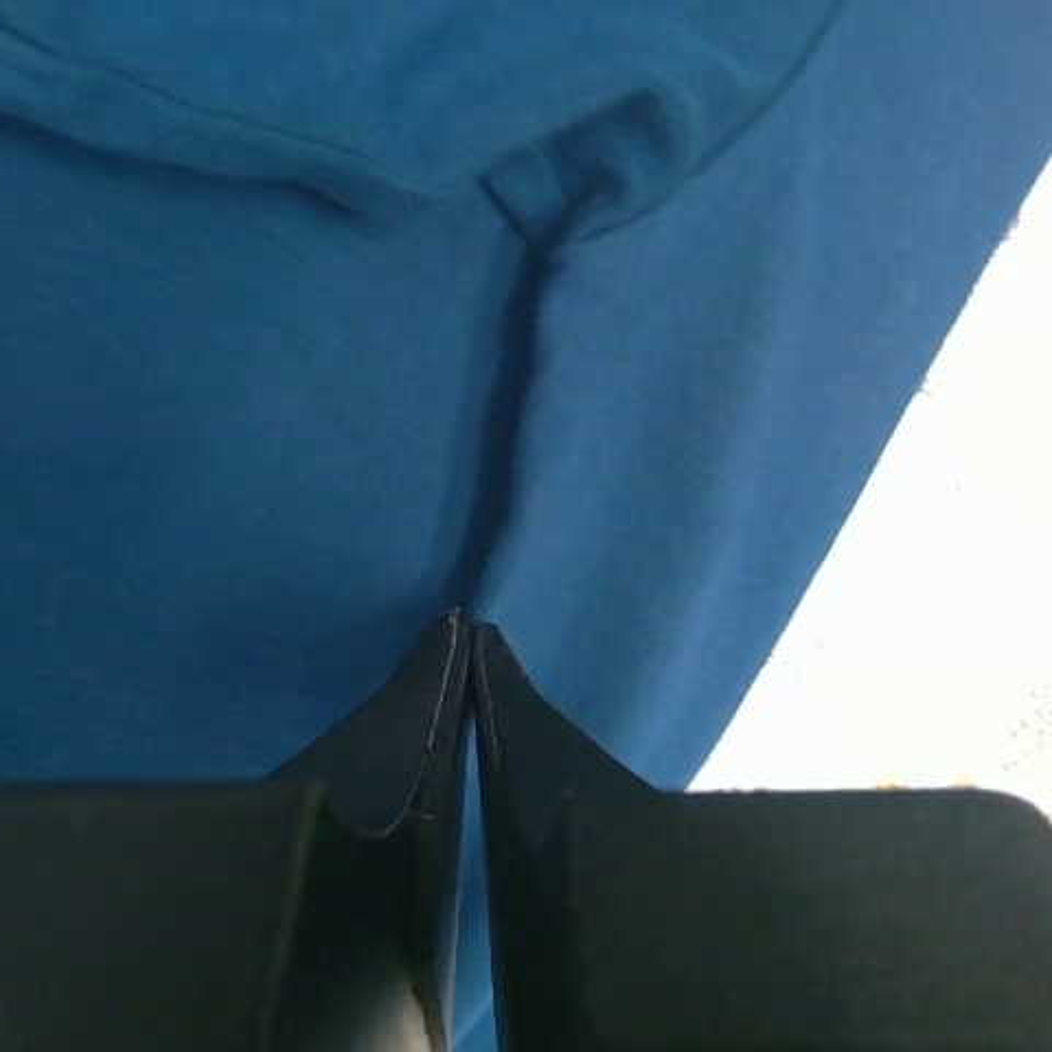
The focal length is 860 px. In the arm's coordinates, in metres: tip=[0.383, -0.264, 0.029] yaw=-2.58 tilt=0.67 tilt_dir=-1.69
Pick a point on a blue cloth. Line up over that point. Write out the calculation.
Blue cloth: at (229, 395)
Where the gripper would land: (443, 615)
Error right in the image ≈ -0.035 m
Error up in the image ≈ 0.044 m
Image right, in the arm's axes = (cos(yaw), sin(yaw)) = (cos(-2.58), sin(-2.58)) = (-0.846, -0.533)
Image up, in the arm's axes = (-sin(yaw), cos(yaw)) = (0.533, -0.846)
Move = error right * image right + error up * image up = -0.035 * (-0.846, -0.533) + 0.044 * (0.533, -0.846) = (0.053, -0.019) m
New position = tip + move = (0.383, -0.264) + (0.053, -0.019) = (0.436, -0.283) m
Distance to move = sqrt(0.053^2 + (-0.019)^2) = 0.056 m
Lined up before the move (within 0.02 m)? 0.056 >= 0.02, so no
